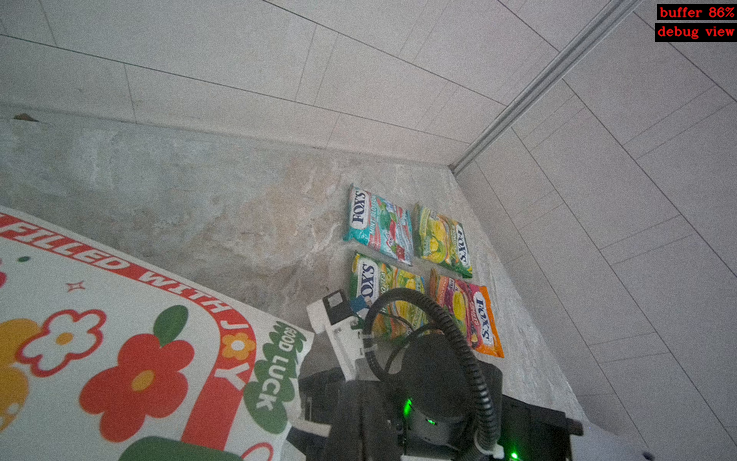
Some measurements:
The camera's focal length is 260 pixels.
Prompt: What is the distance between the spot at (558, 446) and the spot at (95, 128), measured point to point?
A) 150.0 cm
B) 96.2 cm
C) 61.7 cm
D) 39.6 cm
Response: C

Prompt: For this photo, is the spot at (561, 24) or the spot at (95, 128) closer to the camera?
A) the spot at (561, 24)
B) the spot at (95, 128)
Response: B

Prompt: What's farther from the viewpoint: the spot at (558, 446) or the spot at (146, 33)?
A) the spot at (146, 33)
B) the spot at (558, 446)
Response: A

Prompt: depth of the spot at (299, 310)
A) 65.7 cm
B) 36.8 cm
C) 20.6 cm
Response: B

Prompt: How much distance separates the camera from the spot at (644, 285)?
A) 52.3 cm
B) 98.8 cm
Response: A

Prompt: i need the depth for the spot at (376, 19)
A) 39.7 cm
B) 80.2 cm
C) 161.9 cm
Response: A

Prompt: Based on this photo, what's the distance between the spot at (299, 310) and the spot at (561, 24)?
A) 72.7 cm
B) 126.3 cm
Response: A

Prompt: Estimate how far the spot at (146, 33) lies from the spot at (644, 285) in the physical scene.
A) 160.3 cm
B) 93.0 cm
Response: B

